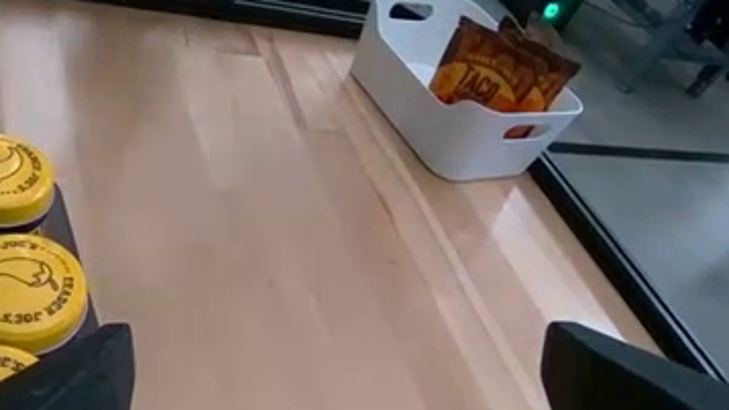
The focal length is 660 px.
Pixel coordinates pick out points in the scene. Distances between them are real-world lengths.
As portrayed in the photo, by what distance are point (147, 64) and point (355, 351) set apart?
0.318 m

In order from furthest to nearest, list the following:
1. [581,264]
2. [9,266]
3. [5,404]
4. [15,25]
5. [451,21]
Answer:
1. [451,21]
2. [581,264]
3. [15,25]
4. [9,266]
5. [5,404]

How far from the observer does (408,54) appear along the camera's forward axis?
74.4cm

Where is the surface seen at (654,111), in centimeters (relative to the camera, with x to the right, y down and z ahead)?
(150.8, -48.6, 375.8)

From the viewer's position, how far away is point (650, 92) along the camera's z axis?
3939 mm

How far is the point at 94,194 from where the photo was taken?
427mm

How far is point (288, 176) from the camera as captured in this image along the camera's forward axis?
527mm

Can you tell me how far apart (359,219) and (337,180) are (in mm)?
44

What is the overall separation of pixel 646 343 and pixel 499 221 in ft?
0.496

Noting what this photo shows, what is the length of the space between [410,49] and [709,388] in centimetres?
68.8

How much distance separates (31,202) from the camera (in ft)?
0.863

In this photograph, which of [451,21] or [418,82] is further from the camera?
[451,21]

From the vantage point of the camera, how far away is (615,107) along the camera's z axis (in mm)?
3599

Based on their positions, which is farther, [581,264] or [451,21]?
[451,21]

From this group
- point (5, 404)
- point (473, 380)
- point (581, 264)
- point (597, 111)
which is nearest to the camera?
point (5, 404)

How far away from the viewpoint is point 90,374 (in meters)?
0.081

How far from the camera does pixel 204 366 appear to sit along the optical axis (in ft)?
1.205

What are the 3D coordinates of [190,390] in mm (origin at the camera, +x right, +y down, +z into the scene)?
(-97, 103, 351)

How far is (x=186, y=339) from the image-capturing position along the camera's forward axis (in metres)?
0.375

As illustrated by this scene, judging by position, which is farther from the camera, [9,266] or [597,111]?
[597,111]

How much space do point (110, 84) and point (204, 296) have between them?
0.223 m

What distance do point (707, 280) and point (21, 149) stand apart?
2804mm

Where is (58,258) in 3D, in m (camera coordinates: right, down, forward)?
(-0.120, 0.020, 0.243)
